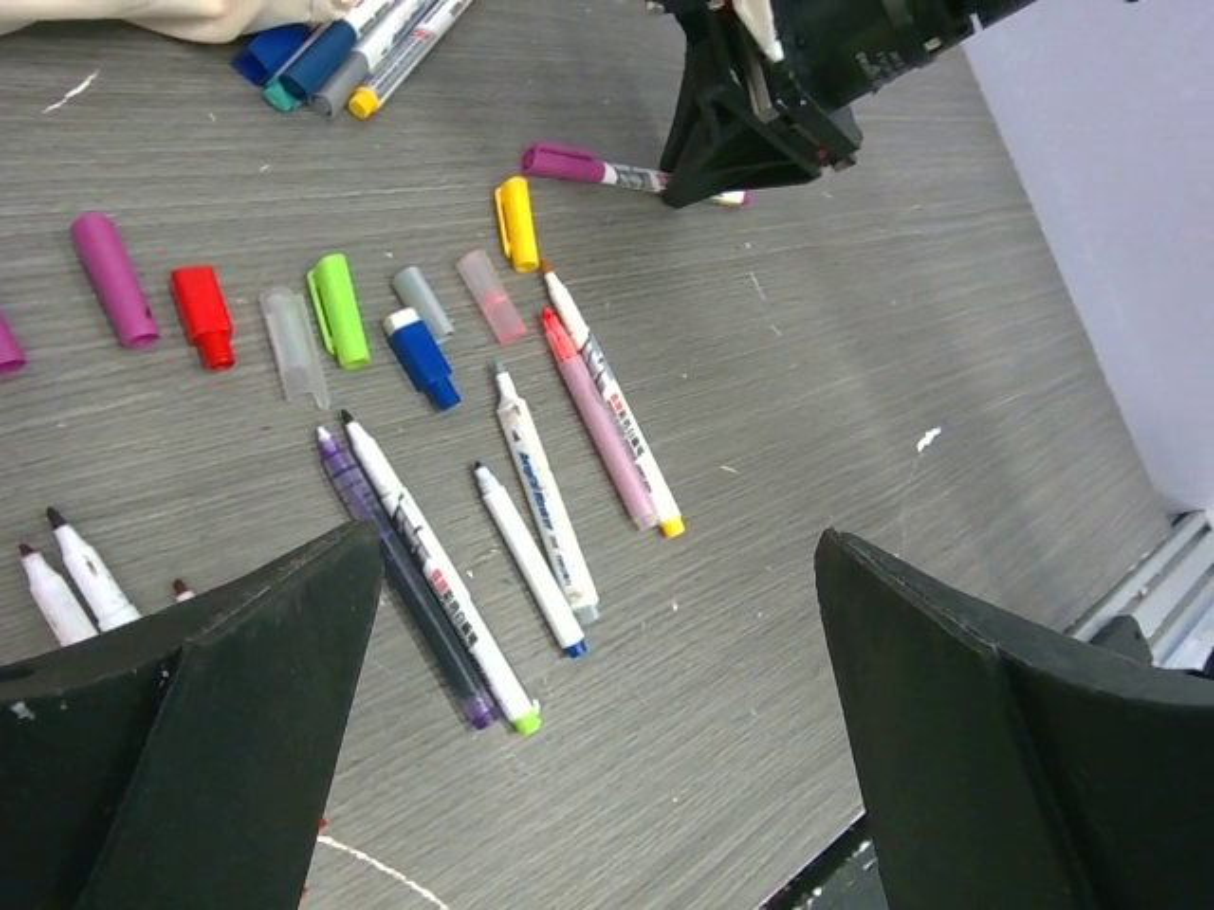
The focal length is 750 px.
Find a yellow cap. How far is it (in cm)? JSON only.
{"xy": [513, 198], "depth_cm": 32.6}
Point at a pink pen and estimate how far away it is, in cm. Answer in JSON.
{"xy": [613, 450], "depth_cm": 32.0}
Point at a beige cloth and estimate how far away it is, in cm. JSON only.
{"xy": [200, 27], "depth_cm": 26.5}
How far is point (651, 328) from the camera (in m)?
0.362
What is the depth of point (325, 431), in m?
0.260
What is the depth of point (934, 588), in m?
0.108
